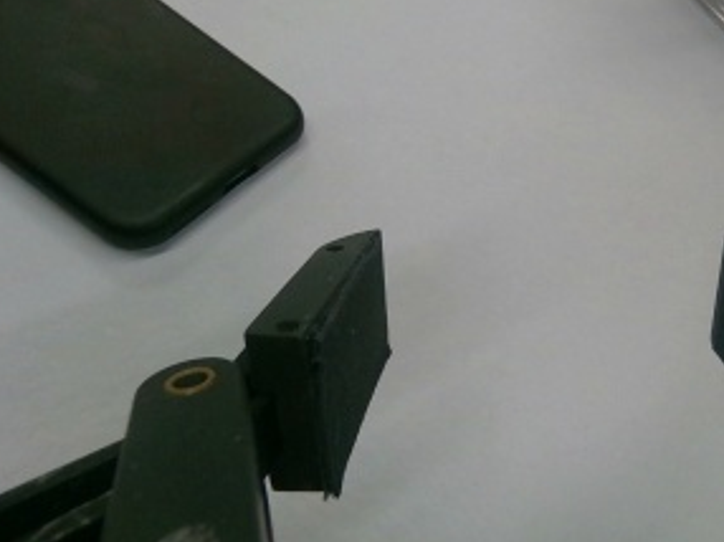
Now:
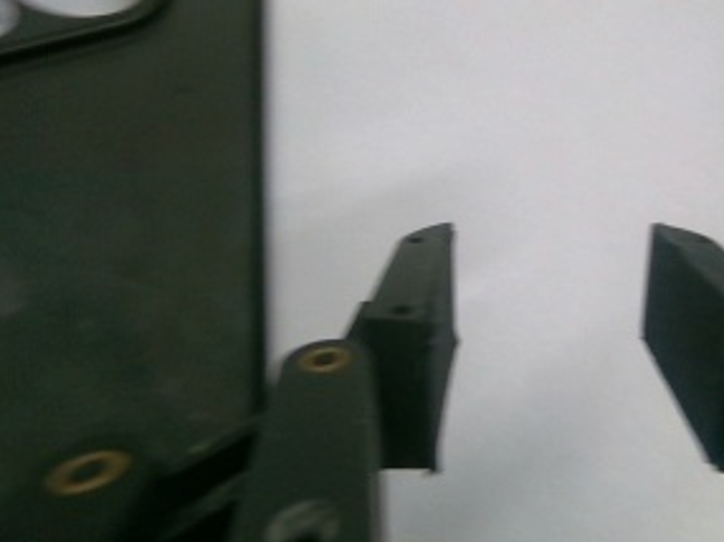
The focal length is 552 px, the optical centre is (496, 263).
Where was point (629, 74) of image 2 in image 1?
[445, 27]
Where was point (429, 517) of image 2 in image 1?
[196, 322]
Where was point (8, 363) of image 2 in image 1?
out of view
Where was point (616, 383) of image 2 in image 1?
[399, 243]
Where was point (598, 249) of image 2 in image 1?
[395, 146]
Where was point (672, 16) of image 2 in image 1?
out of view
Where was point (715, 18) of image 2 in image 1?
out of view
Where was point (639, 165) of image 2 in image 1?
[445, 90]
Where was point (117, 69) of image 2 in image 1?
out of view
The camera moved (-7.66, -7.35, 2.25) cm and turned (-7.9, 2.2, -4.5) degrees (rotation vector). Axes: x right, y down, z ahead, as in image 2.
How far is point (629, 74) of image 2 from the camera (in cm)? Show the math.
Same point in image 1: (445, 27)
Lens distortion: small
With the camera's turn undone = (445, 27) rotated by (7.9, -2.2, 4.5) degrees = (442, -75)
Shift in x = 442 - 629 = -187 px
Pixels from centre = 442 - 496 = -54 px
Depth = (focal length * move right - pixels from centre * move ahead) / shift = (552 * (-7.66) - (-54) * 2.25) / (-187) = (-4228.32 - (-121.5)) / (-187) = -4106.82 / (-187) = 22.0 cm
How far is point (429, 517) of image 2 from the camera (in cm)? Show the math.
Same point in image 1: (196, 322)
Lens distortion: small
With the camera's turn undone = (196, 322) rotated by (7.9, -2.2, 4.5) degrees = (168, 221)
Shift in y = 221 - 517 = -296 px
Pixels from centre = 221 - 263 = -42 px
Depth = (focal length * move down - pixels from centre * move ahead) / shift = (552 * (-7.35) - (-42) * 2.25) / (-296) = (-4057.2 - (-94.5)) / (-296) = -3962.7 / (-296) = 13.4 cm
